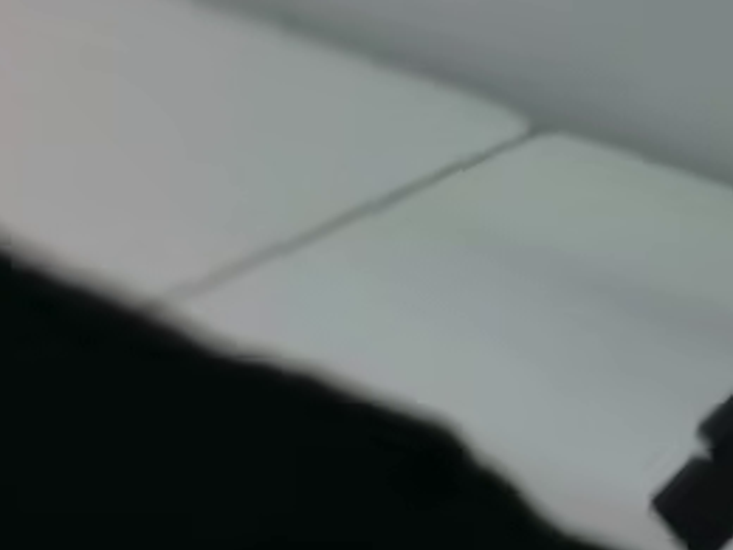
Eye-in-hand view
(1) Is it more than 31 centimeters from the camera to the point at [280, 255]?
(A) No
(B) Yes
Solution: B
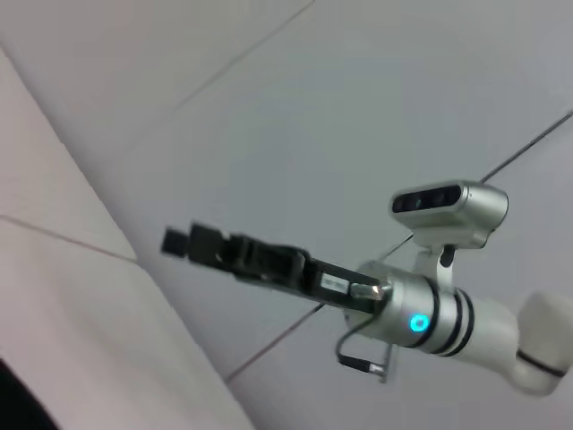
(2) Is it more than 100 centimeters from the camera to the point at [173, 373]?
(A) Yes
(B) No
Solution: B
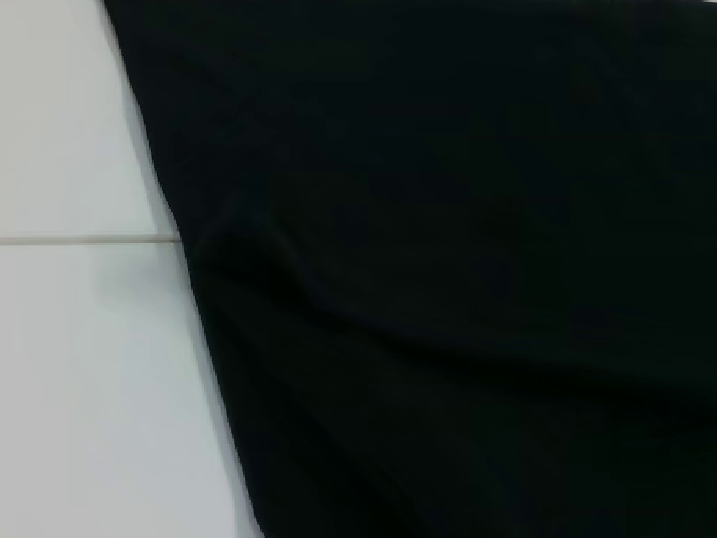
(3) Is it more than 56 centimeters from the camera to the point at [418, 534]?
(A) Yes
(B) No
Solution: B
